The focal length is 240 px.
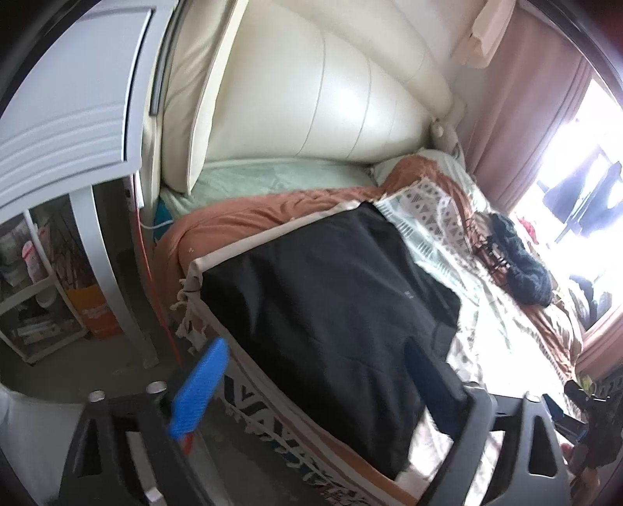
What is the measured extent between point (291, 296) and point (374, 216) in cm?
25.6

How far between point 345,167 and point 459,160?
0.784m

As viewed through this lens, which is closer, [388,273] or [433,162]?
[388,273]

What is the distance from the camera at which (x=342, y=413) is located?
15.9 centimetres

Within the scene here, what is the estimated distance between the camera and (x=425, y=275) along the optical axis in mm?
351

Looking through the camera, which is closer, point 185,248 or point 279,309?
point 279,309

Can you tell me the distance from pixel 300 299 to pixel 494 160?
5.654ft

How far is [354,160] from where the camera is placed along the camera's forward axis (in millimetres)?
751

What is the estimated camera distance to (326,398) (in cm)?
16.2

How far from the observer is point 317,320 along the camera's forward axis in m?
0.194

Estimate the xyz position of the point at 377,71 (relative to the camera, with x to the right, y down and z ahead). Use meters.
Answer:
(0.196, -0.603, 0.514)

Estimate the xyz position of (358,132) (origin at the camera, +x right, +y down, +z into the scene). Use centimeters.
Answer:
(13.5, -41.2, 61.9)

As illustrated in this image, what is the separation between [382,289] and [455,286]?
42.0cm

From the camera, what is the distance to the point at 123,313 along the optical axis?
30.2 centimetres

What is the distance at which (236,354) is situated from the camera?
0.738 feet

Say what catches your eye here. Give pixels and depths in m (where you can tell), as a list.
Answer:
- cream padded headboard (312,97): 0.419 m
- folded beige cloth (264,235)
- folded black garment (327,296): 0.218 m

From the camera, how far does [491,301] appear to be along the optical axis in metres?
0.606

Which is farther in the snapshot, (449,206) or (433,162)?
(433,162)
